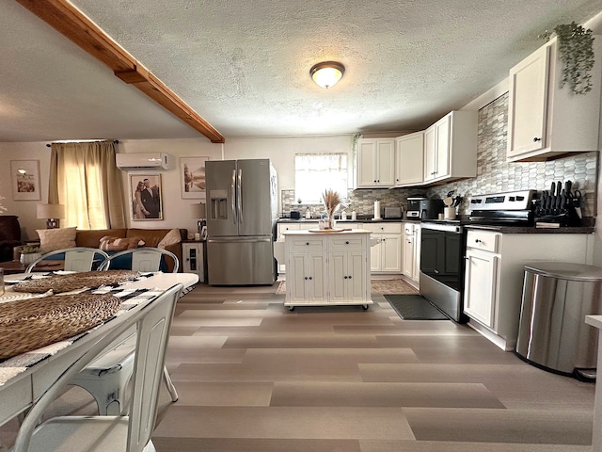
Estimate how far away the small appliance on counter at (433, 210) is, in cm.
371.3
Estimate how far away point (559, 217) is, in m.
1.963
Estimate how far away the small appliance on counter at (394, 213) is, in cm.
432.4
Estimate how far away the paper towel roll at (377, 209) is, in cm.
432.0
